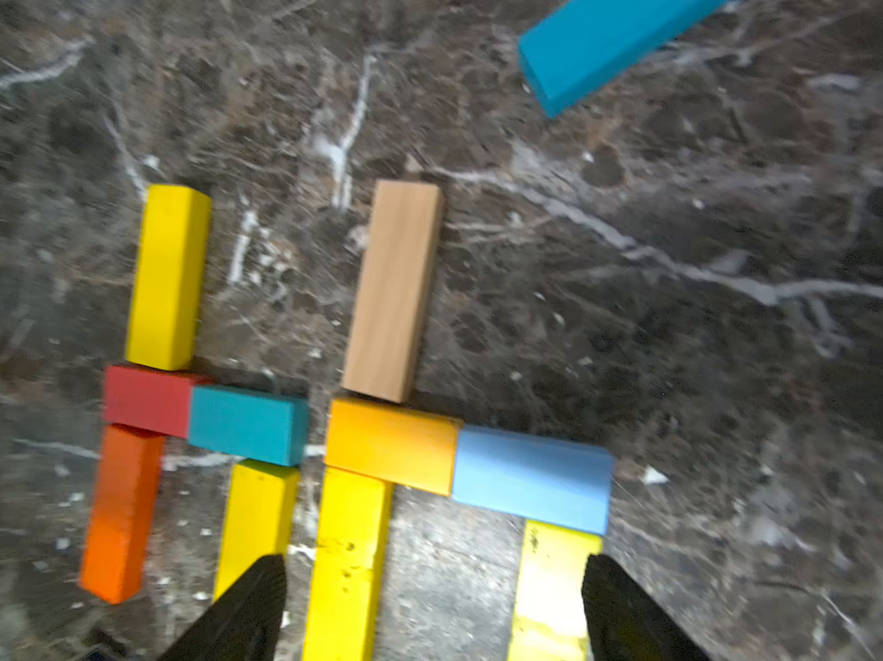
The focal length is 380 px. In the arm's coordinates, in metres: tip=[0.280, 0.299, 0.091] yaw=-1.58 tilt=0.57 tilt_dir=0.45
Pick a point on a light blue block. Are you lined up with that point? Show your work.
Light blue block: pixel (540, 478)
Where the gripper would land: (476, 488)
Gap right in the image ≈ 0.025 m
Gap up in the image ≈ 0.005 m
Image right, in the arm's axes = (cos(yaw), sin(yaw)) = (cos(-1.58), sin(-1.58)) = (-0.009, -1.000)
Image up, in the arm's axes = (-sin(yaw), cos(yaw)) = (1.000, -0.009)
Move = gap right × image right + gap up × image up = 0.025 × (-0.009, -1.000) + 0.005 × (1.000, -0.009) = (0.005, -0.025) m
Goal = tip + move = (0.280, 0.299) + (0.005, -0.025) = (0.285, 0.274) m
Distance to move = √(0.005² + (-0.025)²) = 0.025 m
Lined up (within 0.02 m)? 0.025 ≥ 0.02, so no
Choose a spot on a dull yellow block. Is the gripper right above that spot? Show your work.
Dull yellow block: pixel (263, 484)
Where the gripper would land: (476, 488)
Gap right in the image ≈ -0.104 m
Gap up in the image ≈ -0.007 m
Image right, in the arm's axes = (cos(yaw), sin(yaw)) = (cos(-1.58), sin(-1.58)) = (-0.009, -1.000)
Image up, in the arm's axes = (-sin(yaw), cos(yaw)) = (1.000, -0.009)
Move = gap right × image right + gap up × image up = -0.104 × (-0.009, -1.000) + (-0.007) × (1.000, -0.009) = (-0.006, 0.104) m
Goal = tip + move = (0.280, 0.299) + (-0.006, 0.104) = (0.274, 0.403) m
Distance to move = √((-0.006)² + 0.104²) = 0.104 m
Lined up (within 0.02 m)? 0.104 ≥ 0.02, so no
